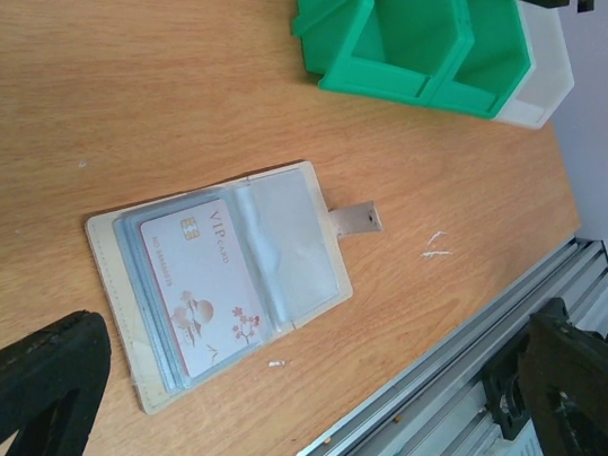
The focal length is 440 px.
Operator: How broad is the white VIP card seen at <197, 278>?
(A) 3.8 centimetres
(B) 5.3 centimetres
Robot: (B) 5.3 centimetres
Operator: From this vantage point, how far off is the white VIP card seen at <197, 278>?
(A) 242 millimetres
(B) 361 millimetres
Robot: (A) 242 millimetres
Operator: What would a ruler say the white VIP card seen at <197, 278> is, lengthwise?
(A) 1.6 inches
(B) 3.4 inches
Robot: (B) 3.4 inches
